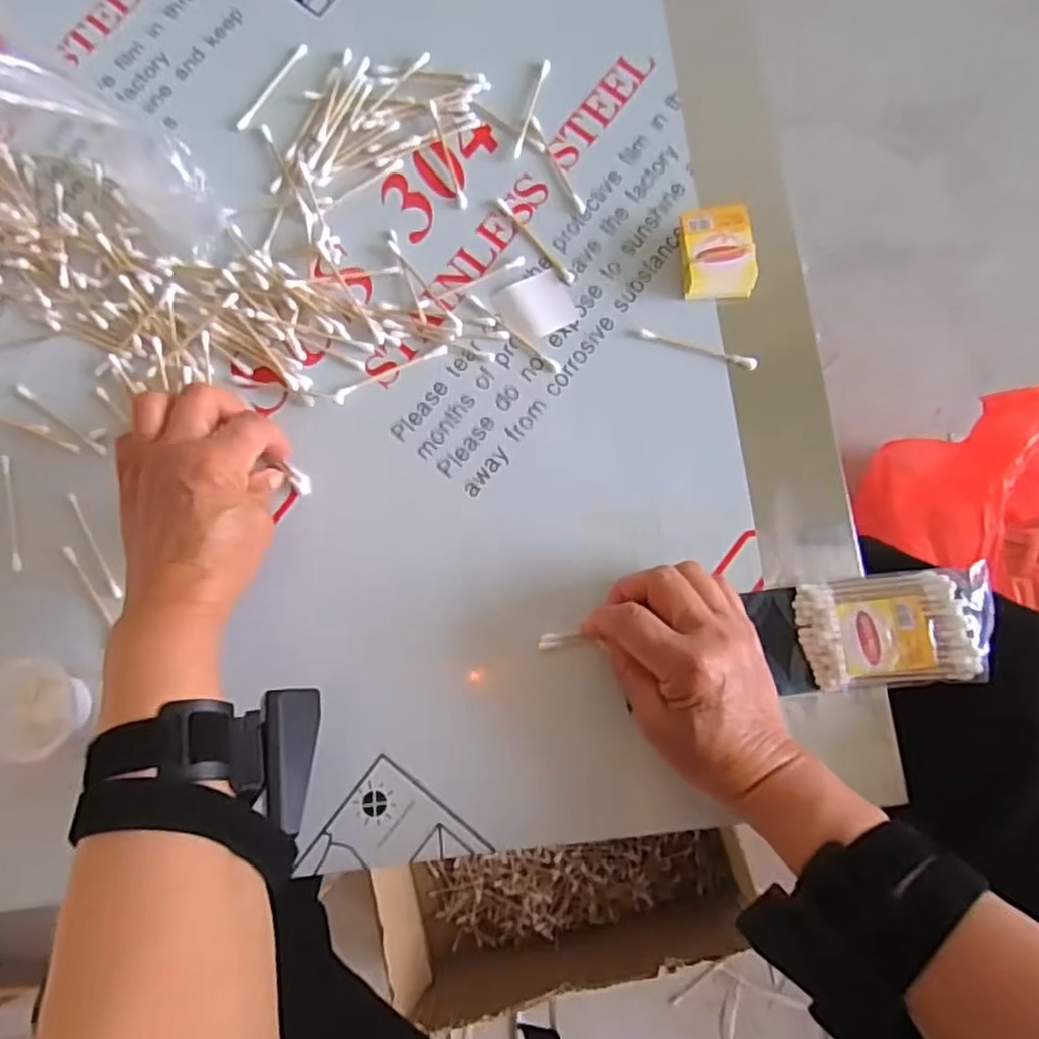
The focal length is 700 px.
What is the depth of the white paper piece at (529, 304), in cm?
43.6
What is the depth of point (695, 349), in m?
0.425
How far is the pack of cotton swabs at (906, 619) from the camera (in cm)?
38.7
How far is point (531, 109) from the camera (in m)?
0.455
